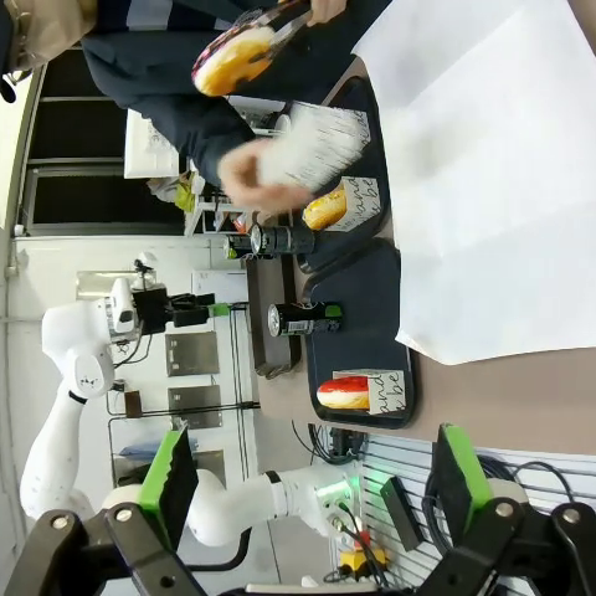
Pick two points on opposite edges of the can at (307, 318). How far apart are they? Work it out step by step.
Physical size ~ 11.1 cm
Edge pixels: (268, 320), (341, 317)
Apparent size = sqrt((341 - 268)**2 + (320 - 317)**2) = 73 px
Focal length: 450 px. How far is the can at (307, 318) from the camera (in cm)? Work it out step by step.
Depth = focal length * physical size / apparent size = 450 * 11.1 / 73 = 68.4 cm
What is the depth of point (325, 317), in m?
0.674
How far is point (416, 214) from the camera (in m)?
0.460
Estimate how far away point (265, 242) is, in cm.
76.7
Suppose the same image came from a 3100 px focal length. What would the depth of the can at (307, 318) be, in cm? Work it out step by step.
Depth = focal length * physical size / apparent size = 3100 * 11.1 / 73 = 471.4 cm
